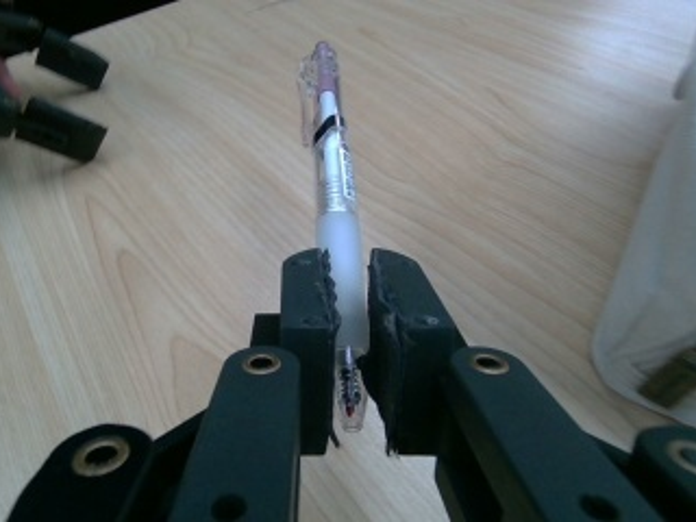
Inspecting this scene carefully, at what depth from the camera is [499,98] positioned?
280 millimetres

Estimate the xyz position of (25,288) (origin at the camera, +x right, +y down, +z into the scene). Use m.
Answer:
(-0.144, 0.012, 0.197)

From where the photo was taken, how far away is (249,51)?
33.4cm

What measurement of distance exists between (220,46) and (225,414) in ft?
1.12

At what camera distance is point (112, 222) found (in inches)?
8.75

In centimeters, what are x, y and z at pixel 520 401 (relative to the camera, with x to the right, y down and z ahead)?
(2.3, 1.9, 6.6)

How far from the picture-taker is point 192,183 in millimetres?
239

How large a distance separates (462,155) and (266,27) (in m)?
0.21

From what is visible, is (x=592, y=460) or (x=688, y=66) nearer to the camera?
(x=592, y=460)

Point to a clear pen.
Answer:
(333, 175)

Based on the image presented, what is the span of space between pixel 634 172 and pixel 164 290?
8.80 inches

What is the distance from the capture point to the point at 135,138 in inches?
10.62

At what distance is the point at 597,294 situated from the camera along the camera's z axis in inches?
7.45

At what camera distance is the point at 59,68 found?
0.29 meters

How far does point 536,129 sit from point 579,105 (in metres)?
0.04

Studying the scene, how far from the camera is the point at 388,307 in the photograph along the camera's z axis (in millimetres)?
85

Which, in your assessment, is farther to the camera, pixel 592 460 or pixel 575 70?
pixel 575 70

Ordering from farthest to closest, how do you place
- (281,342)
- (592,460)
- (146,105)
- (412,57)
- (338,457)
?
(412,57) → (146,105) → (338,457) → (281,342) → (592,460)
